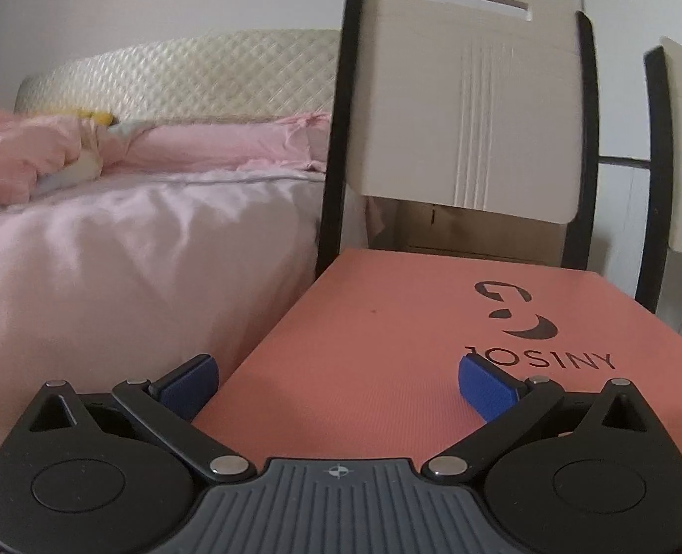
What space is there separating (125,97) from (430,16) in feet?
4.228

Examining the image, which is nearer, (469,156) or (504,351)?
(504,351)

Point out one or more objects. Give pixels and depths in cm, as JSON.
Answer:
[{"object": "bed", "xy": [94, 258], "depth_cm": 16.0}, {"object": "pink box", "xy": [422, 334], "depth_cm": 19.5}]

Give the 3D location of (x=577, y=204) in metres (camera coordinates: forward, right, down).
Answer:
(0.387, 0.293, -0.089)

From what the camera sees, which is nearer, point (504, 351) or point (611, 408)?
point (611, 408)

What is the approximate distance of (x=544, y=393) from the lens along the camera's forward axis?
0.284ft

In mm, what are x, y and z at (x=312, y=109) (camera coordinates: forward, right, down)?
(1103, -93, -535)

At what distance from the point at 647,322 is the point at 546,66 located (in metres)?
0.332

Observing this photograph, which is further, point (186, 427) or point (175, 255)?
point (175, 255)

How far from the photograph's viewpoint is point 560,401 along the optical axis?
8.2cm

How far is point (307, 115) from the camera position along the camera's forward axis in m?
1.084

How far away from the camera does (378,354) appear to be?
0.173 m

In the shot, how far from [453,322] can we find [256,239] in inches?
6.51

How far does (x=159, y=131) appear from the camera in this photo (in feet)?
2.846

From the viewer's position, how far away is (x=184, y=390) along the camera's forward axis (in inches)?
4.34

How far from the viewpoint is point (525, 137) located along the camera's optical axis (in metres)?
0.382

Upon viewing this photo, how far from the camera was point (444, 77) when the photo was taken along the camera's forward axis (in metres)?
0.381

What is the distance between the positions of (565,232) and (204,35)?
4.311 ft
